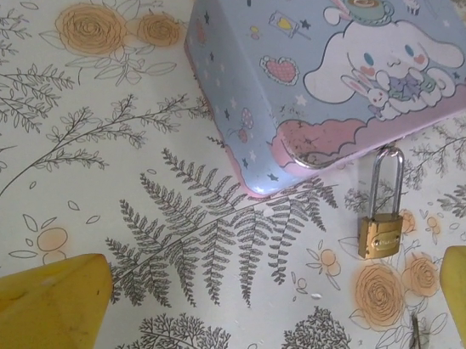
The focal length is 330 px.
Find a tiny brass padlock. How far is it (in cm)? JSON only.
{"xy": [381, 227], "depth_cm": 20.9}
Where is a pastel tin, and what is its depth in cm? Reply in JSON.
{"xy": [328, 51], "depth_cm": 17.2}
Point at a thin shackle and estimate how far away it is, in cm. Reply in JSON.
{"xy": [394, 149], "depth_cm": 20.7}
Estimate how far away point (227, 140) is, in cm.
20.5
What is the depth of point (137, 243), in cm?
17.5
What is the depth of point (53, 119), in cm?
18.2
